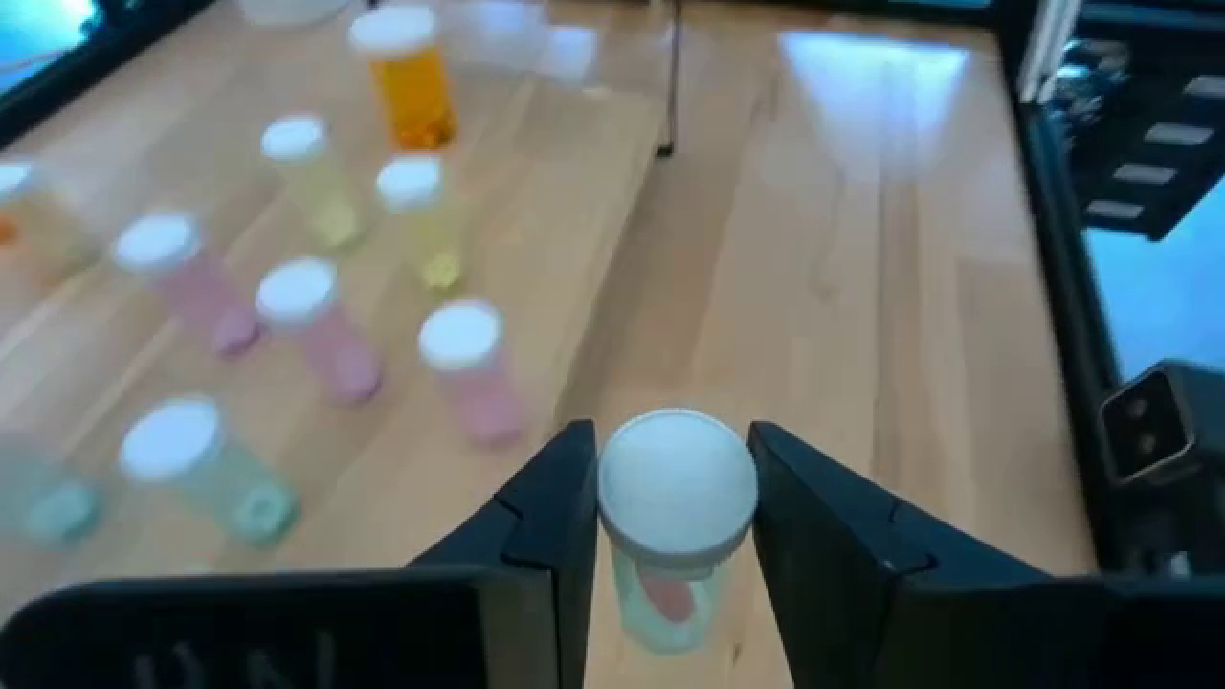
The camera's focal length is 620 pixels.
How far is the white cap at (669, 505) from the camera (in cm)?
10.5
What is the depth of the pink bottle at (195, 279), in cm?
25.8
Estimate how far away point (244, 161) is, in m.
0.438
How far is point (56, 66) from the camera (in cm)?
48.3
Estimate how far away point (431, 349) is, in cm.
20.5
